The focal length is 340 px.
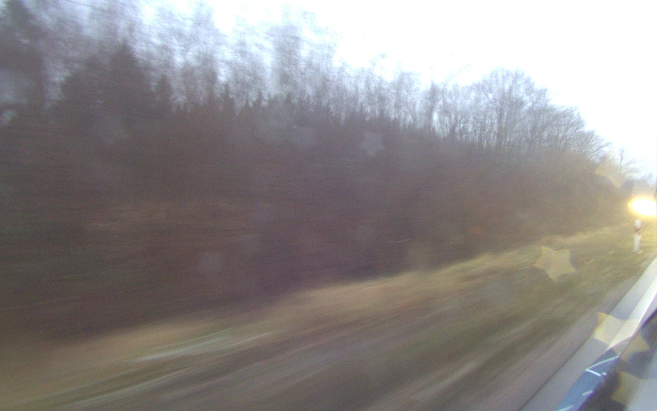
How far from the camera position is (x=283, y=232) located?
7.84 metres

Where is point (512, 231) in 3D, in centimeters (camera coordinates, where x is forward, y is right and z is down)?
(1488, 824, 126)

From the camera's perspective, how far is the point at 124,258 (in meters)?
7.09

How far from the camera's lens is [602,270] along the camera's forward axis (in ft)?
26.7

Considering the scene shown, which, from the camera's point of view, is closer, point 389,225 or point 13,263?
point 13,263

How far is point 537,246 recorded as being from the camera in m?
14.8

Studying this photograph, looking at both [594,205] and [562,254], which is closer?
[562,254]

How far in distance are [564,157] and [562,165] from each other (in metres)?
3.72

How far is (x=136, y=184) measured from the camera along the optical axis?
765 cm

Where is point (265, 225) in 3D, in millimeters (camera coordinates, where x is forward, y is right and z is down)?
(8618, -1503, 587)

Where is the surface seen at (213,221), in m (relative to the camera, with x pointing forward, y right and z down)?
(6.16, -2.01, 0.34)

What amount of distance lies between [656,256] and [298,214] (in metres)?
11.1

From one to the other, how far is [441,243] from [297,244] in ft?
21.4

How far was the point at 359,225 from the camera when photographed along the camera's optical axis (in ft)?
29.3

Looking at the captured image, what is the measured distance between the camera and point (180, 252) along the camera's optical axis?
6201 mm

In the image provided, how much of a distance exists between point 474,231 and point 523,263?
3566 millimetres

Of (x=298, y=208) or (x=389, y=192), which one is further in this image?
(x=389, y=192)

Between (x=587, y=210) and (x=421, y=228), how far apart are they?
20936mm

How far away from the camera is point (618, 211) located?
33644mm

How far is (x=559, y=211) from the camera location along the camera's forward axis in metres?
22.7

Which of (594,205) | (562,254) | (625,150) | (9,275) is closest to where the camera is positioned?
(9,275)

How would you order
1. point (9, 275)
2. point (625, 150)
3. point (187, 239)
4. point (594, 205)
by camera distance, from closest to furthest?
point (9, 275) → point (187, 239) → point (594, 205) → point (625, 150)

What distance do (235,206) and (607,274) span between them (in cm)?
830
